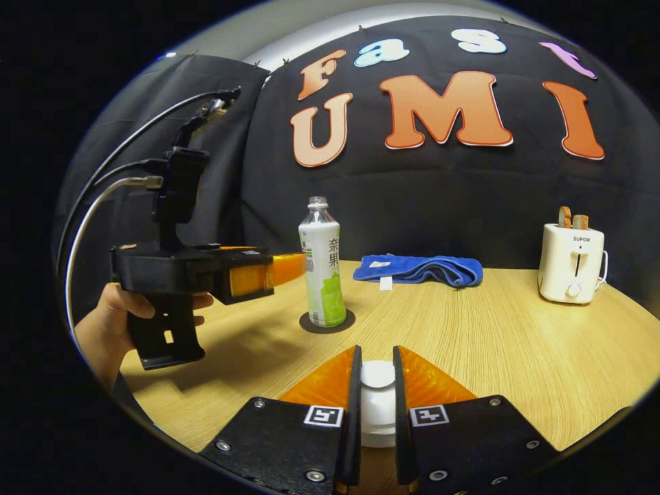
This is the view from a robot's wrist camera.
<question>Estimate how far from the lens the folded blue towel near x=418, y=269 is.</question>
<answer>48.5 centimetres</answer>
<question>Looking at this photo, what's the depth of the bottle near x=321, y=271?</question>
<answer>29.1 centimetres</answer>
<question>Tell me how far into the scene the white teacup lid near x=377, y=385 sits, measured from the camera.</question>
<answer>9.9 centimetres</answer>
<question>For point x=559, y=289 and point x=519, y=338, how much farther from the camera is the first?</question>
<answer>3.0 centimetres</answer>
<question>What distance separates point x=524, y=155 from the camera?</question>
<answer>32.8 centimetres</answer>
